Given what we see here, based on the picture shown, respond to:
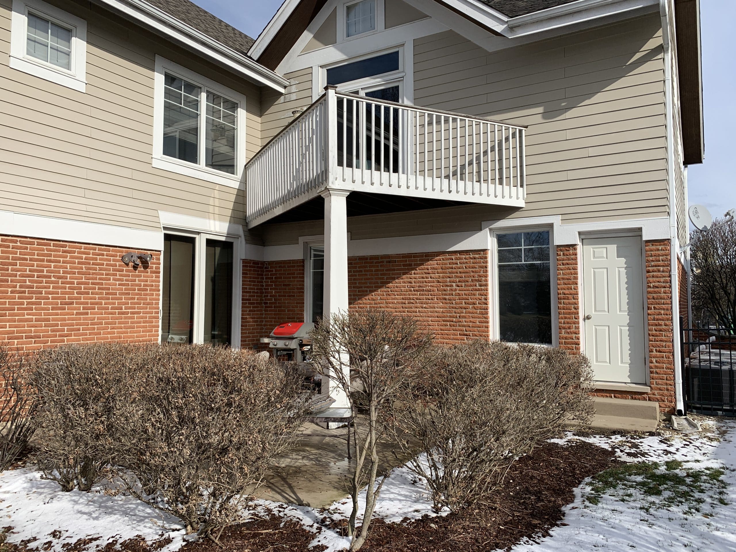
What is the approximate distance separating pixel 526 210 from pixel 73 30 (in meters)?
7.46

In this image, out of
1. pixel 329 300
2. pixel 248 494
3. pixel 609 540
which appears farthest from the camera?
pixel 329 300

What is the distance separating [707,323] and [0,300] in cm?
2174

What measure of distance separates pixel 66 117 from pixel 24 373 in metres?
4.25

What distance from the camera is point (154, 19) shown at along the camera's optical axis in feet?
26.0

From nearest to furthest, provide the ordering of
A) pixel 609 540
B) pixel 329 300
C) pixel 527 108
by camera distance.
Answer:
1. pixel 609 540
2. pixel 329 300
3. pixel 527 108

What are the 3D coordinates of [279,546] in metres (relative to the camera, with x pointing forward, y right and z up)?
(3.24, -0.58, -1.78)

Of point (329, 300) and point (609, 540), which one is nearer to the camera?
point (609, 540)

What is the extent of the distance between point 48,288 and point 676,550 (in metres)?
7.68

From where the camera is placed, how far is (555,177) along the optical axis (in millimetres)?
7824

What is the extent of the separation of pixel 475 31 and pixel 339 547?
8.23 m

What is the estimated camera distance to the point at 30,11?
268 inches

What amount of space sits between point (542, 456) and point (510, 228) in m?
4.09

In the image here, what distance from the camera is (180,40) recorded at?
8.38 m

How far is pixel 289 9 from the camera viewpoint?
9.86m

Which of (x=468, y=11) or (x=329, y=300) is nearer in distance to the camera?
(x=329, y=300)

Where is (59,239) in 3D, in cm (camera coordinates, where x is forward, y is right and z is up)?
(705, -442, 52)

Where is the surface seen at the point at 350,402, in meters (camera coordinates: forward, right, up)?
(3.74, -0.13, -0.96)

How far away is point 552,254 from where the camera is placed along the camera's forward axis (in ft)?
25.6

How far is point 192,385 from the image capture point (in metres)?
3.41

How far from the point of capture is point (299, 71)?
34.2 ft

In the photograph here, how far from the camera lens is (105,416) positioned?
13.2 ft

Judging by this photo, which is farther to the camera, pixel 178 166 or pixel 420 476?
pixel 178 166
